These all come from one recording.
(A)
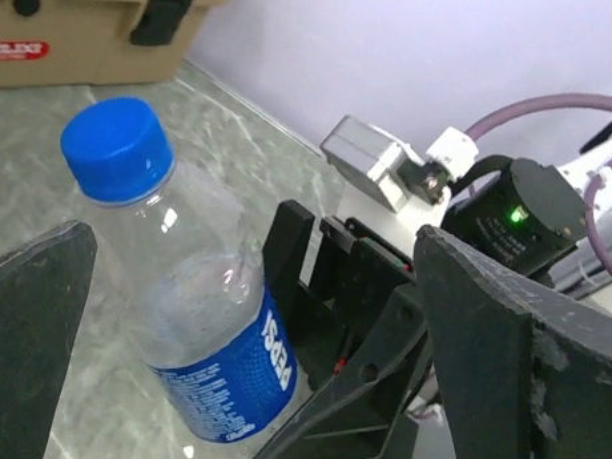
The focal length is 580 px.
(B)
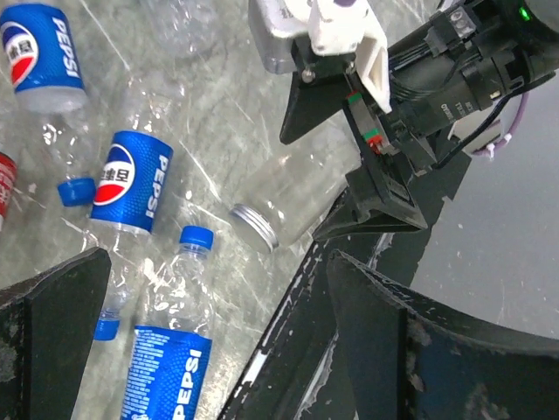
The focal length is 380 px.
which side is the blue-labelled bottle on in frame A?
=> Left
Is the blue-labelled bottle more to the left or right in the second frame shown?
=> Left
